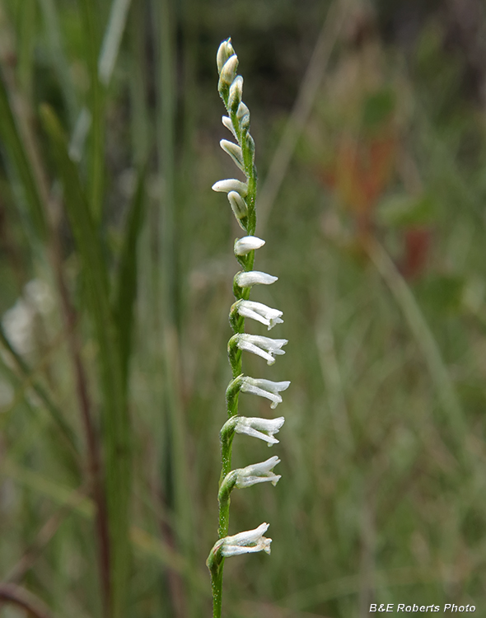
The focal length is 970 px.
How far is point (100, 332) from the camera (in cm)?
14.8
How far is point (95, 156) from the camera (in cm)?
16.8
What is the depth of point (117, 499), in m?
0.154
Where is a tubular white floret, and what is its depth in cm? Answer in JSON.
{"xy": [257, 427], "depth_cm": 9.9}
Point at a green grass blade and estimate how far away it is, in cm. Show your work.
Pixel: (128, 275)
Edge pixels: (123, 384), (143, 170)
Apparent size = √((143 − 123)² + (384 − 170)²) = 215 px
Physical size ≈ 3.5 cm
Distance from the camera = focal length × physical size ÷ apparent size = 970 × 3.5 ÷ 215 = 15.8 cm
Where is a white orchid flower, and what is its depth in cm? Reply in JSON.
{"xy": [259, 345], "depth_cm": 10.0}
